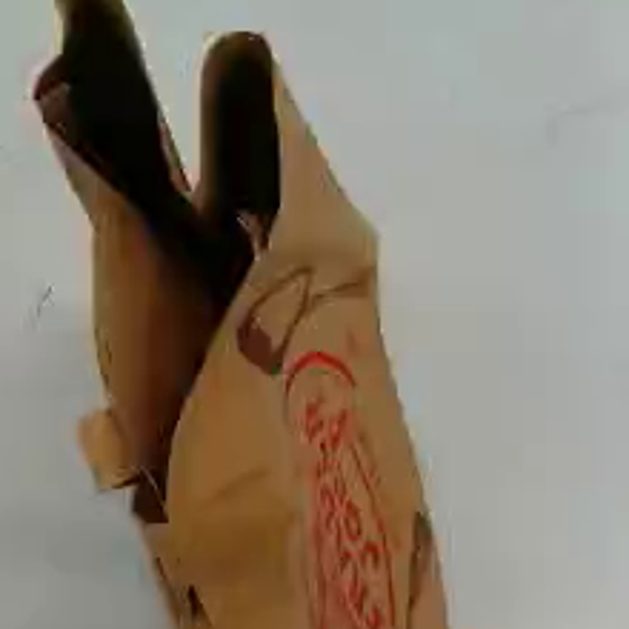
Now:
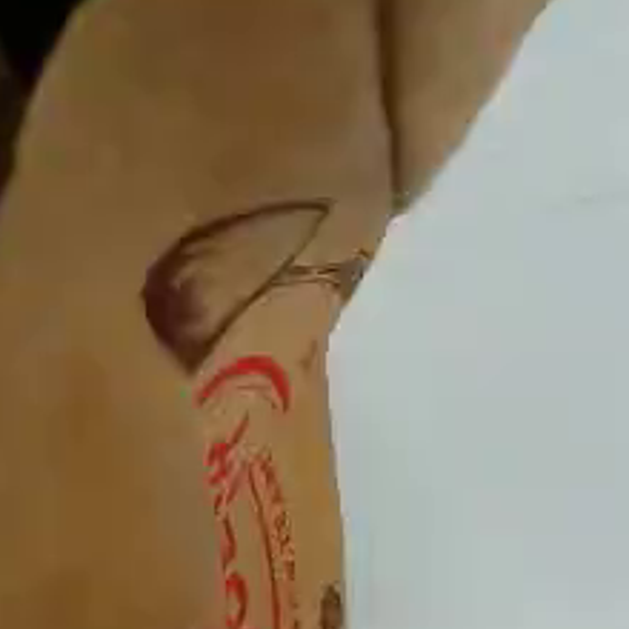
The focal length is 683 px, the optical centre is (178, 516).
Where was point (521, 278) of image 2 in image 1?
[508, 214]
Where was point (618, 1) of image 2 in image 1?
out of view
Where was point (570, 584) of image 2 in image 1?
[617, 518]
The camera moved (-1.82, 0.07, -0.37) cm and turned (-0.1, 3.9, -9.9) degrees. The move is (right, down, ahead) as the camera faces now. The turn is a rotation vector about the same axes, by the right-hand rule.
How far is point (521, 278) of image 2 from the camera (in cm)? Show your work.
In image 1: (508, 214)
Lens distortion: small
Corrected for the turn = (508, 214) rotated by (0.1, -3.9, 9.9) degrees = (498, 278)
Shift in x = 498 - 521 = -23 px
Pixels from centre = 498 - 178 = 320 px
Depth = (focal length · move right - pixels from centre · move ahead) / shift = (683 · (-1.82) - 320 · (-0.37)) / (-23) = (-1243.06 - (-118.4)) / (-23) = -1124.66 / (-23) = 48.9 cm
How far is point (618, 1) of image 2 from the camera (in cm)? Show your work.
In image 1: out of view, so can't triangulate
Depth ≈ 45.6 cm
